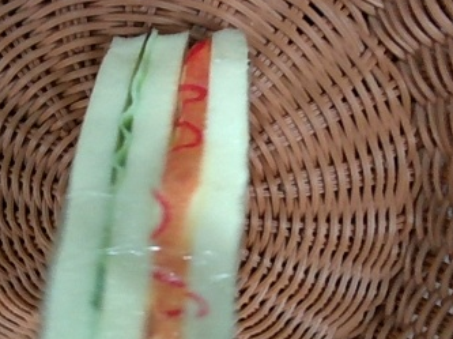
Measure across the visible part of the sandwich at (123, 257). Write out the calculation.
Actual size ~ 5.1 cm
Opposite edges: (57, 253), (238, 264)
Size in the image = sqrt((238 - 57)**2 + (264 - 253)**2) = 181 px
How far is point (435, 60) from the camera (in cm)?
17.3
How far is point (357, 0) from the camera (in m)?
0.177
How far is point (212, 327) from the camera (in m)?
0.137
